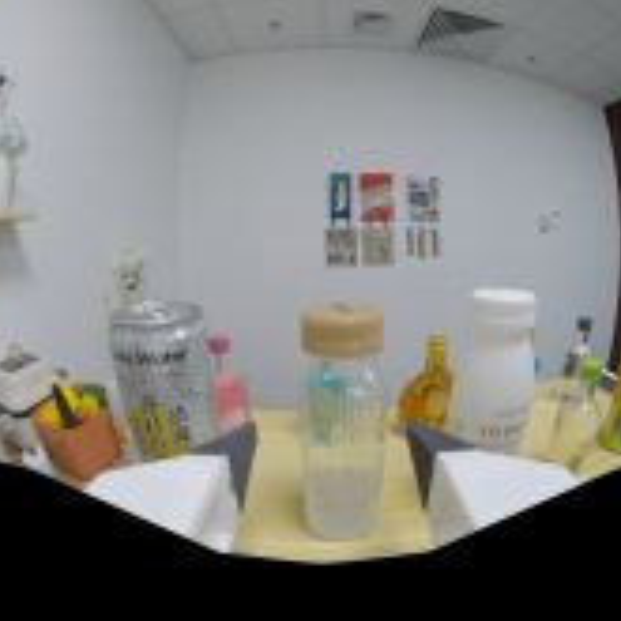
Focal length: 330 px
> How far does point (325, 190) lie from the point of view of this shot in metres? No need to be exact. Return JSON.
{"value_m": 1.9}
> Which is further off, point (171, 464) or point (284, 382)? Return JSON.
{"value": "point (284, 382)"}
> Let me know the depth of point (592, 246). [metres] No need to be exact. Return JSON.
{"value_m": 1.9}
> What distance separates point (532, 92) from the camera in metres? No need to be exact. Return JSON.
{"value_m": 1.6}
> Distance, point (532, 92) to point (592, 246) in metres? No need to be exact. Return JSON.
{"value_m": 1.3}
